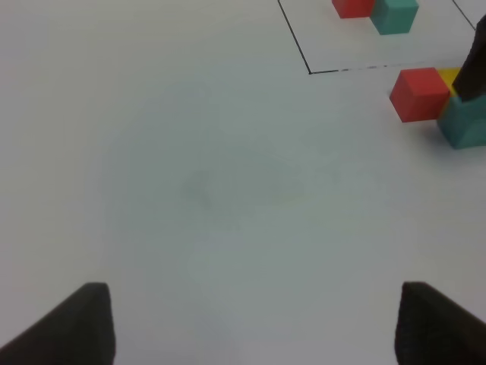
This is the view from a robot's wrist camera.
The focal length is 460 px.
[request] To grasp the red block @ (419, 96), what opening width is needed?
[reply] ~6.1 centimetres
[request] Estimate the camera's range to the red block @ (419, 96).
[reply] ~47.8 centimetres
